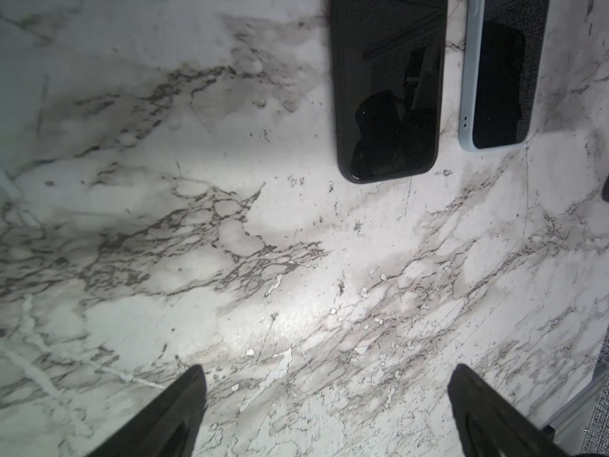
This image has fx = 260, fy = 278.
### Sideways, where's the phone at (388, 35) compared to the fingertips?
Right 36 millimetres

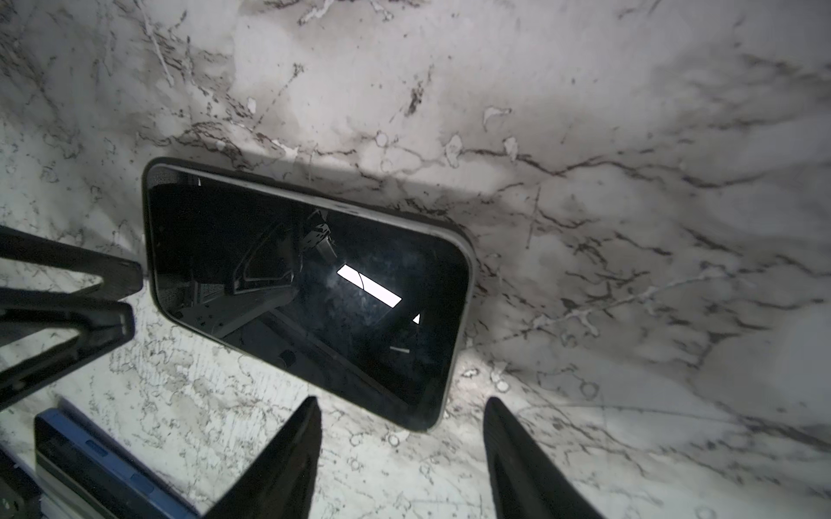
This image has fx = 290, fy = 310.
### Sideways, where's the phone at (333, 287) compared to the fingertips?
Left 27 millimetres

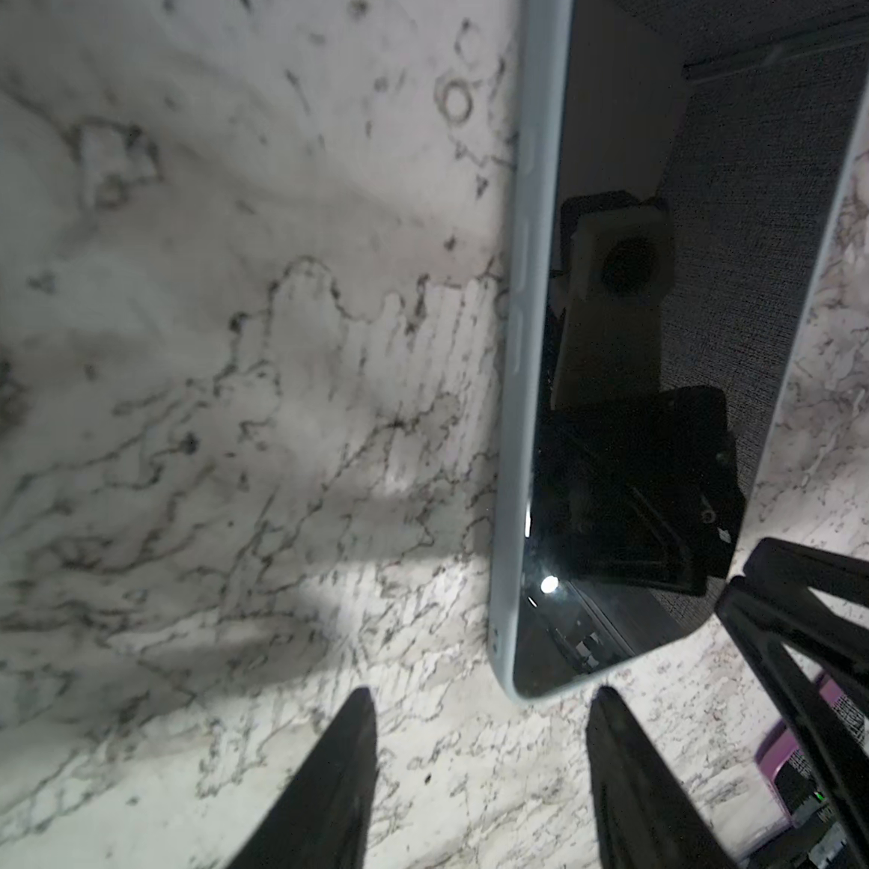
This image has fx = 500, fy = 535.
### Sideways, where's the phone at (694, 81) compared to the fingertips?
Right 42 millimetres

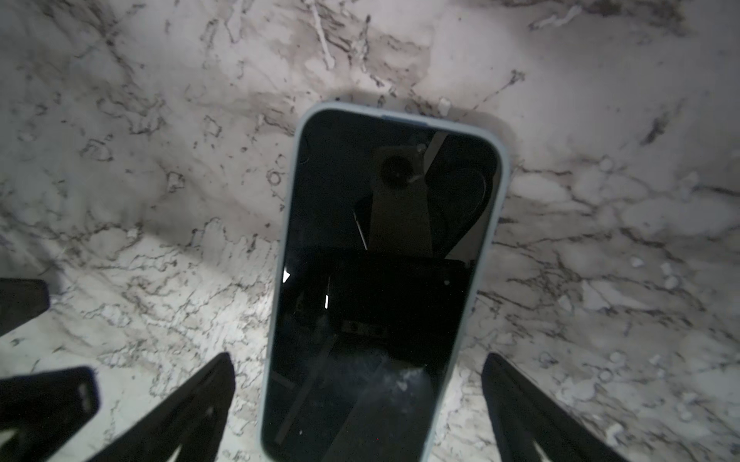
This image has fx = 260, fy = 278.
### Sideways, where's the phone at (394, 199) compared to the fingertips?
Right 14 millimetres

